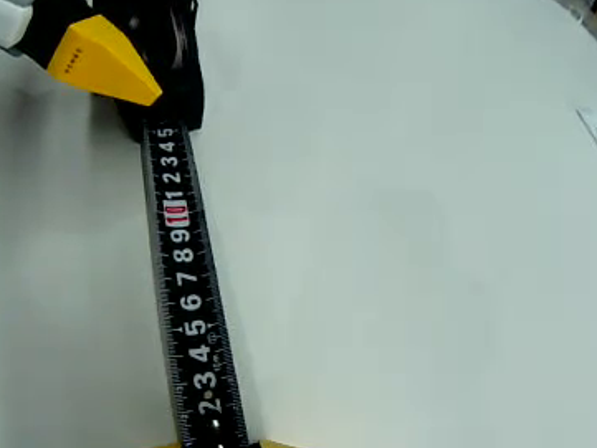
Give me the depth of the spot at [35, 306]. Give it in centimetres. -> Estimated at 12.4 centimetres.
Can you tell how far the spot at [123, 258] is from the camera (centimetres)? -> Looks like 14.1 centimetres.
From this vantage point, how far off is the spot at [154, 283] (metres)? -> Looks like 0.132 metres.
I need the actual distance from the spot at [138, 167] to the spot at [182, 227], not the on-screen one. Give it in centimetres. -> Straight line: 5.4 centimetres.
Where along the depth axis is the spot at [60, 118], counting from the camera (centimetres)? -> Around 17.6 centimetres.
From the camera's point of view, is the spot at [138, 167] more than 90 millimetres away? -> yep
